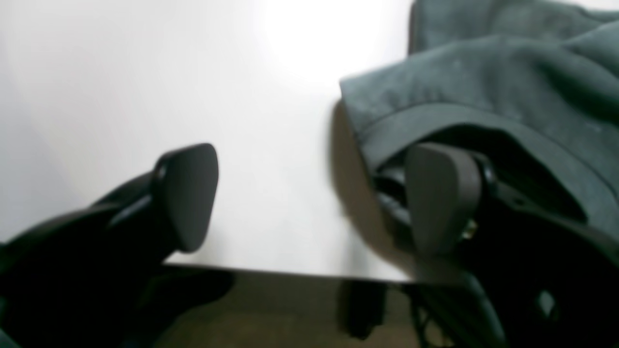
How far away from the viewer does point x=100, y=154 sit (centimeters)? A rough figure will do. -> 17
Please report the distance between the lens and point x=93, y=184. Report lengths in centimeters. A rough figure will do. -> 17
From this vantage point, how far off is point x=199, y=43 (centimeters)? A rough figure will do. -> 17
